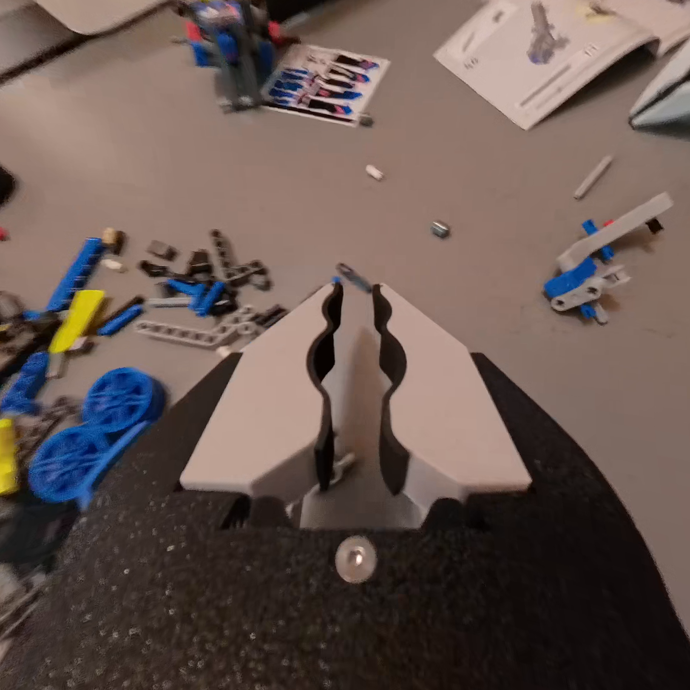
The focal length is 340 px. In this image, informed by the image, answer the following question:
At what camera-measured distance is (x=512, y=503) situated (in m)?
0.062

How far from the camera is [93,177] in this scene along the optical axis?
0.243 metres

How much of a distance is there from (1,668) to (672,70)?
44.1 centimetres

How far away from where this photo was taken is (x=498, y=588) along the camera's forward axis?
49mm

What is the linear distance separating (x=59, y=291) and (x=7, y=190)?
0.111m

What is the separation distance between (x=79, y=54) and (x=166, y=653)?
444 millimetres

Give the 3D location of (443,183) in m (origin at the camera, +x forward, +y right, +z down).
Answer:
(0.210, 0.064, -0.104)

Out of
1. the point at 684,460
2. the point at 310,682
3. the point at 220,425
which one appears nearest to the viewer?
the point at 310,682

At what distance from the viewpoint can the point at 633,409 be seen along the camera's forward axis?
0.507 ft

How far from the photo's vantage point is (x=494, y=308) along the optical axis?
178 millimetres

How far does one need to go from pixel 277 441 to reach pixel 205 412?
1.9cm

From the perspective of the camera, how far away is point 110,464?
151 mm

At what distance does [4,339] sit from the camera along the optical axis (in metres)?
0.195

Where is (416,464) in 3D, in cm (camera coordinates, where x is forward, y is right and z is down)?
(6.9, 1.4, 2.3)

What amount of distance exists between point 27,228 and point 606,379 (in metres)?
0.355

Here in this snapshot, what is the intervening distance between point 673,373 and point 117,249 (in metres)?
0.309

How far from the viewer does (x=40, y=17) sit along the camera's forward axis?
32.6 cm

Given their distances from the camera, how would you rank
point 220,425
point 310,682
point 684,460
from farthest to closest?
point 684,460 → point 220,425 → point 310,682

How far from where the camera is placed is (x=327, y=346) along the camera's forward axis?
0.104 meters

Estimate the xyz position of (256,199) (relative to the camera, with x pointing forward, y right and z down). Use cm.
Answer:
(22.1, -5.7, -9.6)

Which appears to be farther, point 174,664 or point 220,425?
point 220,425

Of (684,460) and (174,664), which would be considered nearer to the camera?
(174,664)
